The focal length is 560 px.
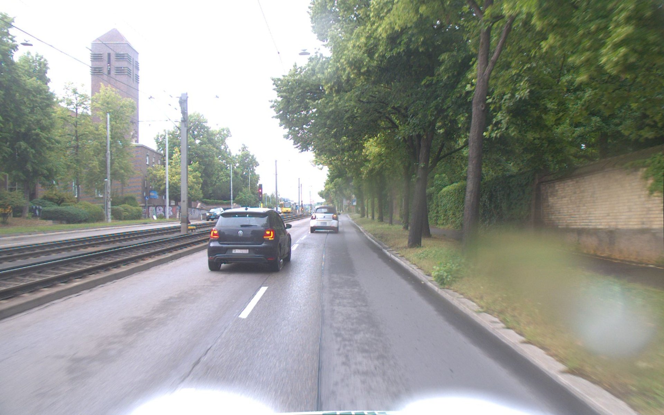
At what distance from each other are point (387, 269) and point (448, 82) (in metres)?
6.00

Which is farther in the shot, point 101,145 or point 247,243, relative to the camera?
point 101,145

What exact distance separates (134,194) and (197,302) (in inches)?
2796

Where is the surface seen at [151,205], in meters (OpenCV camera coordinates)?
(-26.28, 0.13, 78.92)

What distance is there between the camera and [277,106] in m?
22.3

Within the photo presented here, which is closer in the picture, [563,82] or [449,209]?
[563,82]

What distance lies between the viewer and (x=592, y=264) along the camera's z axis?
13.7 meters

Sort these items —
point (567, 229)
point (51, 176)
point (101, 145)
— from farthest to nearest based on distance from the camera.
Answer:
point (101, 145) > point (51, 176) > point (567, 229)

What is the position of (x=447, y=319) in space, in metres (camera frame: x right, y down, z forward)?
(1.53, 1.53, 7.78)

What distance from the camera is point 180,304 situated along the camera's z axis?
8.65m

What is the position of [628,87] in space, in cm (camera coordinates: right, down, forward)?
(700, -267, 1341)

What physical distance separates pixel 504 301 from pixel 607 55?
379cm

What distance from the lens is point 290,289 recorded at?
10.2 metres

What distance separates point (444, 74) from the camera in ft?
53.7

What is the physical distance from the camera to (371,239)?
25.8m

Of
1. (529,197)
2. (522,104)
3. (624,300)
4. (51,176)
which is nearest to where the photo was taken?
(624,300)

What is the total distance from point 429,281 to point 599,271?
12.6 ft

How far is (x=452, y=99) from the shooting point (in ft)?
53.5

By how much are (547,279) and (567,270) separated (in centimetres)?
286

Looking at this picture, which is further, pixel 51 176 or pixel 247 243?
pixel 51 176

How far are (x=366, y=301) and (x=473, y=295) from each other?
1732mm

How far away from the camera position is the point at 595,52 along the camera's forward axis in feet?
27.9

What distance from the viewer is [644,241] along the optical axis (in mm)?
13925
